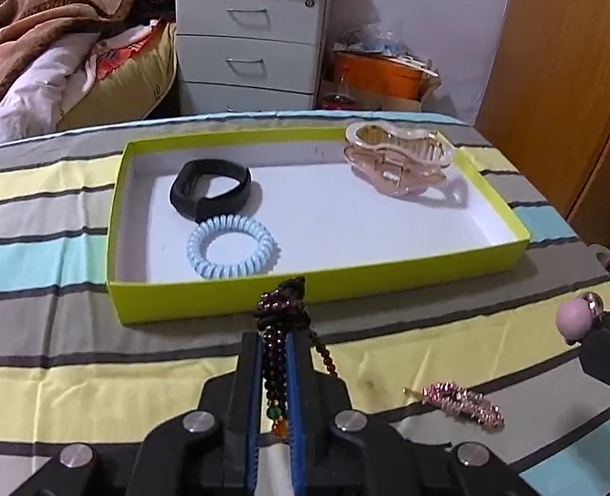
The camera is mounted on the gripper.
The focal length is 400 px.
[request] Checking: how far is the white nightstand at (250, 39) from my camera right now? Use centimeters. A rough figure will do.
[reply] Around 91 centimeters.
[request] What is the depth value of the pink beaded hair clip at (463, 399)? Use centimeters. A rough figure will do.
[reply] That's 19 centimeters.
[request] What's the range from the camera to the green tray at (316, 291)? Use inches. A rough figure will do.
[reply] 9 inches from the camera.
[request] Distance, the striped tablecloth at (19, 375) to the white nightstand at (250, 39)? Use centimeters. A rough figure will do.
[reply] I'd say 96 centimeters.
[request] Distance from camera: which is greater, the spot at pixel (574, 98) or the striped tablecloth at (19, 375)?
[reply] That's the spot at pixel (574, 98).
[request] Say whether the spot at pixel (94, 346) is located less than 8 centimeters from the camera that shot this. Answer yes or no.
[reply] no
